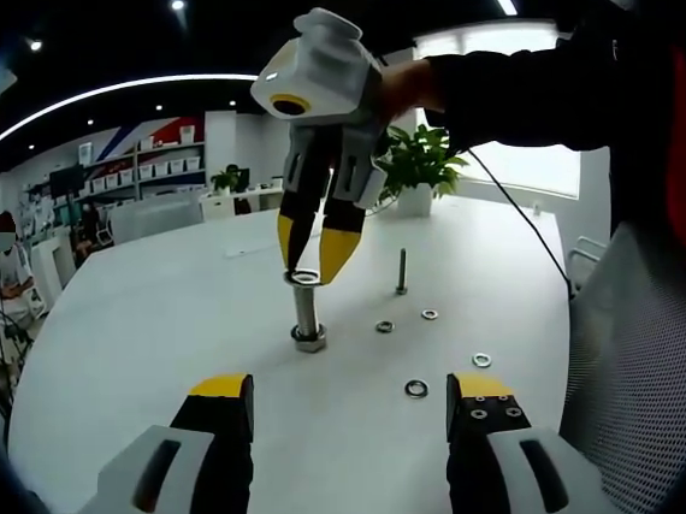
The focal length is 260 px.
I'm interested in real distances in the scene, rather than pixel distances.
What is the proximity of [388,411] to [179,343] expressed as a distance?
22.3 cm

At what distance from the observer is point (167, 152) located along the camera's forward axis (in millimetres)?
4013

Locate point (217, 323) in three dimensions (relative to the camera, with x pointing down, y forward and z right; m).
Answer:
(0.078, 0.269, -0.150)

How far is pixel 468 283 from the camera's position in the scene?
14.22 inches

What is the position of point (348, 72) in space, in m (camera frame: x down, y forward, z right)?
(-0.116, 0.130, 0.004)

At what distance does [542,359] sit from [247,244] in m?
0.62

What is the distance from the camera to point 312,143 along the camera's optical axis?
0.20 metres

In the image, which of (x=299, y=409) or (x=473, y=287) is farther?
(x=473, y=287)

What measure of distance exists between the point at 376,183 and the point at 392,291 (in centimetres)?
20.4

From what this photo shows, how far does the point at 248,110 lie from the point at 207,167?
1.72m

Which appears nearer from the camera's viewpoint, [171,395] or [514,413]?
[514,413]

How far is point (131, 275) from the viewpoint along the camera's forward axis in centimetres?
41.7

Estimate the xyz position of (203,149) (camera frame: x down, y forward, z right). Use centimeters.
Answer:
(-234.4, 457.0, -299.1)

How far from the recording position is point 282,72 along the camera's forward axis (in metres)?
0.12

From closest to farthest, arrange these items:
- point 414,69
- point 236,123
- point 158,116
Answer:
1. point 414,69
2. point 158,116
3. point 236,123

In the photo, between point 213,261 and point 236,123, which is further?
point 236,123

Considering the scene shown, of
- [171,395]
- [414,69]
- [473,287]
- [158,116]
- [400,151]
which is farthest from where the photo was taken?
[158,116]

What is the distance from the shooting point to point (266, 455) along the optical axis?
4.73 inches

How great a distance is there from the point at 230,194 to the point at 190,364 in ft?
10.57

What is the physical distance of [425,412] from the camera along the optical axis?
0.15 m

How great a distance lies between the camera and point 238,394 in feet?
0.27

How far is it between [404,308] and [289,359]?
153 millimetres

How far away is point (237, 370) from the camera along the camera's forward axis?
198mm
